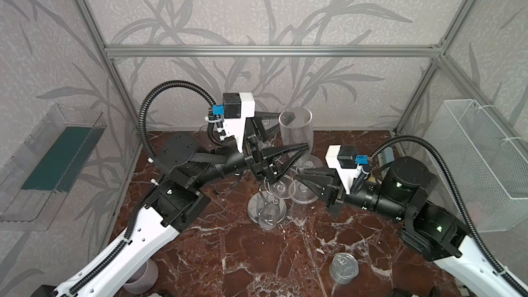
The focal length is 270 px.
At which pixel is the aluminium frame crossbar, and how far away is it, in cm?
(110, 51), 95.9 cm
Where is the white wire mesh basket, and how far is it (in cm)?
(500, 187), 61.6 cm
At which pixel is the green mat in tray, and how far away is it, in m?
(66, 158), 0.654 m
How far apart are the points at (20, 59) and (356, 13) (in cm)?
95.7
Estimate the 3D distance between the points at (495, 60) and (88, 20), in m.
1.24
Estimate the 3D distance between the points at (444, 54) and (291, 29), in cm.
55.2
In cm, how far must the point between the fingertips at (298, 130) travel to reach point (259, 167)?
9.9
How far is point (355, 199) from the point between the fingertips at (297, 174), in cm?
12.2
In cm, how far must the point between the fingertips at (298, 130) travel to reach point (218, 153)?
14.4
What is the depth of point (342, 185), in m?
0.48
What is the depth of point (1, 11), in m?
0.60
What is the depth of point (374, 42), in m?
0.98
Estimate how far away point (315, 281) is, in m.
0.83
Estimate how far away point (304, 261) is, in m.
0.87
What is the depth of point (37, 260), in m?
0.71
